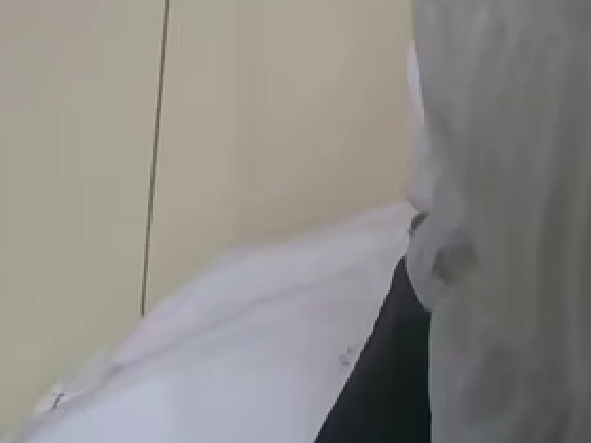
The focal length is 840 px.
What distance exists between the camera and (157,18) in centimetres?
32.3

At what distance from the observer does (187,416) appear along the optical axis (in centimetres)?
20.9

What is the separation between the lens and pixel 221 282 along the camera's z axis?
0.225 metres

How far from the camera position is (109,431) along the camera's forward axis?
0.218 meters

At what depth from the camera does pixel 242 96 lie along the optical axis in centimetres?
28.2

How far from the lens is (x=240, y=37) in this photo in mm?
292

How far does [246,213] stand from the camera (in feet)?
0.871
